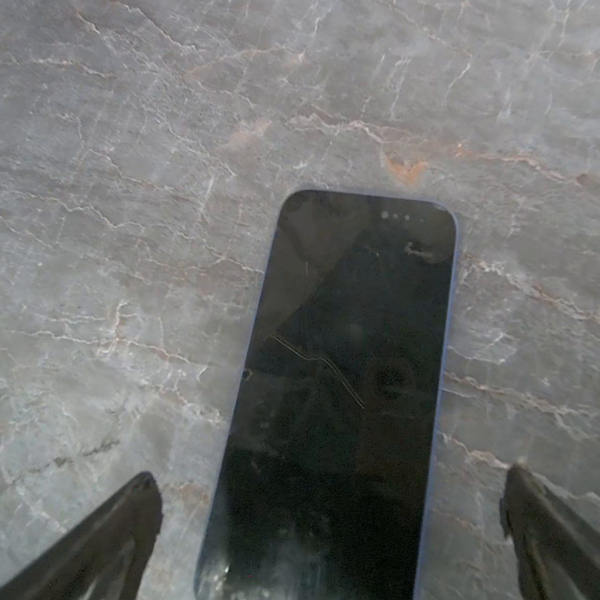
how far should the hand go to the side and up or down to be in front of the phone near (348, 382)
Right 0.3 in / up 0.2 in

Teleop check — nudging the hand 2 in forward, would it still be short of the phone near (348, 382)? Return a boolean.
False

